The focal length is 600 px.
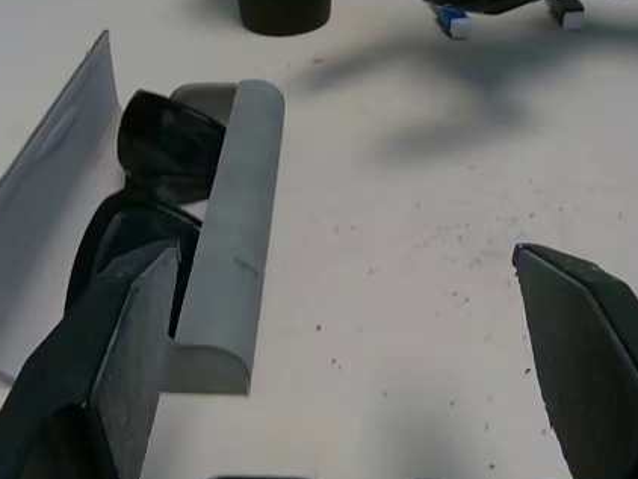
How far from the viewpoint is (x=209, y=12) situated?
0.40 meters

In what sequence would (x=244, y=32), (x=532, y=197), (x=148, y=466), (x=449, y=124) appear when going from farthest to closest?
(x=244, y=32) → (x=449, y=124) → (x=532, y=197) → (x=148, y=466)

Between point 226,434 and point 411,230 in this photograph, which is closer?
point 226,434

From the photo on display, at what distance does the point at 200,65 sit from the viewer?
13.41 inches

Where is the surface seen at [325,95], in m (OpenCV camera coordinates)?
(0.004, -0.076, 0.310)

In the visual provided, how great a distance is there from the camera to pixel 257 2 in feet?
1.15

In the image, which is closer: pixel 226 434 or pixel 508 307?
pixel 226 434

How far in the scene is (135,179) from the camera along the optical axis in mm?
241

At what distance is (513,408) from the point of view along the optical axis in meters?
0.18

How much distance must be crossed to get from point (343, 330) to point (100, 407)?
129 millimetres

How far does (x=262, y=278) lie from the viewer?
208 mm

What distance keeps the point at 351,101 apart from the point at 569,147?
10.6 cm

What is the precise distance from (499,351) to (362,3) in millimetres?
281

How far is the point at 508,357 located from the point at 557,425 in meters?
0.09

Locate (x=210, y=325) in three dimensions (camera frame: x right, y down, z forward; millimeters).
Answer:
(-32, 25, 176)

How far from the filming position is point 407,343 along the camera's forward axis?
196 millimetres

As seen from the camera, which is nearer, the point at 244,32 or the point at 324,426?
the point at 324,426

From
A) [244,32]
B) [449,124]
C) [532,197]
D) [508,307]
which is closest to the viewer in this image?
[508,307]

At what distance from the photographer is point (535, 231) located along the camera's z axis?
23.1 centimetres

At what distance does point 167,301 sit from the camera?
11.0 centimetres

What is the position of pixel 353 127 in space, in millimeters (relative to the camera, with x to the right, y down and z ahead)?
(16, -54, 287)

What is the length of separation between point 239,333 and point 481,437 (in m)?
0.07

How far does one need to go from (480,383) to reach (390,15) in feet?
0.89
